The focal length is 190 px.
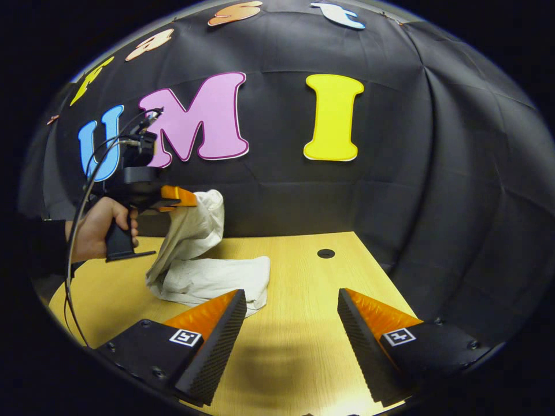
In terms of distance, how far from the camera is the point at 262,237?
2.200 feet

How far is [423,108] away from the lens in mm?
390

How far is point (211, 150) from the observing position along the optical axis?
504 millimetres

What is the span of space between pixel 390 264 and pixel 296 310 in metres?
0.52

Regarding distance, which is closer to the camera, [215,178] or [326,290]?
[326,290]

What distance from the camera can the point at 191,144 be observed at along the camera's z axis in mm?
490

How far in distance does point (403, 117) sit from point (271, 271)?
68.3 cm

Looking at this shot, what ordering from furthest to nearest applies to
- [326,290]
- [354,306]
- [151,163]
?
[151,163] → [326,290] → [354,306]

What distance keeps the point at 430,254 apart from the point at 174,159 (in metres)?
0.97

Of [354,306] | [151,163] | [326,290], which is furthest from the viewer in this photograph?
[151,163]

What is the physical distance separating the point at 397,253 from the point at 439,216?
0.25 metres

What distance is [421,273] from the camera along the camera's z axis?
0.52 metres

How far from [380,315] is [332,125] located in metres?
0.51

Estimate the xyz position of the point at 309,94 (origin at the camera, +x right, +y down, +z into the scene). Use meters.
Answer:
(0.082, -0.364, 0.423)

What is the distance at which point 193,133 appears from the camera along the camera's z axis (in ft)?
1.56

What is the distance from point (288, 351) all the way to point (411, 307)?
27.40 inches

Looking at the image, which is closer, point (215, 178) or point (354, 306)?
point (354, 306)

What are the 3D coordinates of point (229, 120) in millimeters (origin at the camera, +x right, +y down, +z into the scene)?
(-141, -283, 463)

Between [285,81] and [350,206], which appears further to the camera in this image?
[350,206]

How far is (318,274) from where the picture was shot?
0.45 meters

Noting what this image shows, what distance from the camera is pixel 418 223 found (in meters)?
0.52

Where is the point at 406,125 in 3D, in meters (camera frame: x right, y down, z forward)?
(0.406, -0.309, 0.433)

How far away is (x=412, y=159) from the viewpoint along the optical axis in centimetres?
47.1
